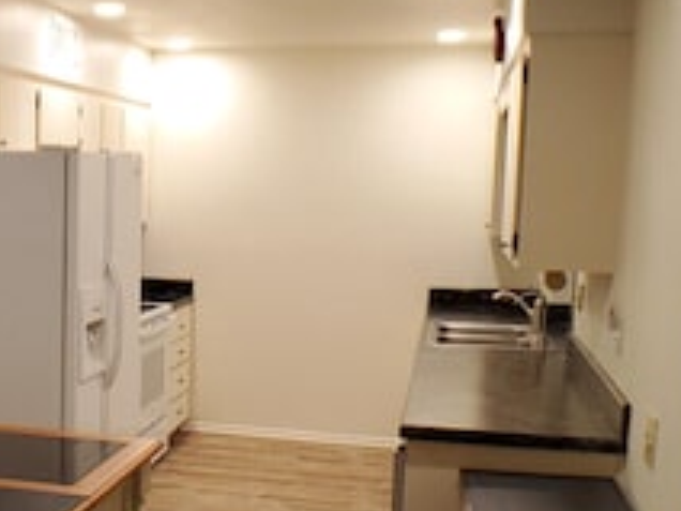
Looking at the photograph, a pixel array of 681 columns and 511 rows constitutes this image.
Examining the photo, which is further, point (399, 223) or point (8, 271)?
point (399, 223)

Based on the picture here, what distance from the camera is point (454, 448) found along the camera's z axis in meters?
3.23

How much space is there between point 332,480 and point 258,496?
0.54 meters

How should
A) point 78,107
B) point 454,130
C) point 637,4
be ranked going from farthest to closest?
point 454,130, point 78,107, point 637,4

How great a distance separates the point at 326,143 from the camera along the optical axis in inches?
266

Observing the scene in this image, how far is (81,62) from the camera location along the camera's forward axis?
556cm

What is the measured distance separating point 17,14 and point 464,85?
283 cm

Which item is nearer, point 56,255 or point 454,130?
point 56,255

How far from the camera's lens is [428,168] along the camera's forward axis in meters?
6.71

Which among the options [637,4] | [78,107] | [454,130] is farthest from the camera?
[454,130]

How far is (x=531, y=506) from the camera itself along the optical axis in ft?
9.44

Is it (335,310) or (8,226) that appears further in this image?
(335,310)

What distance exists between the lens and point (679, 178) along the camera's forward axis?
2.66 metres

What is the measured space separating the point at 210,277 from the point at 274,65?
4.38ft

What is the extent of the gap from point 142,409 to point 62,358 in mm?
1588

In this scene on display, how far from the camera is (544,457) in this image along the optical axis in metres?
3.18

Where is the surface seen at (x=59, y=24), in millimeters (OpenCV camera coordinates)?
(-1344, -1117, 5240)

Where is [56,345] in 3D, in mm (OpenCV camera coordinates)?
(-1041, 327, 3957)

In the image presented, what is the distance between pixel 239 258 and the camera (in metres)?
6.87

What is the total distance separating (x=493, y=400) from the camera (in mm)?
3630

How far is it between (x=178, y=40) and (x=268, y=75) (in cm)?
67

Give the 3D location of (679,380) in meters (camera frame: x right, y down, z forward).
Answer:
(0.70, 0.27, 2.55)

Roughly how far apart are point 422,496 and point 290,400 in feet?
12.0
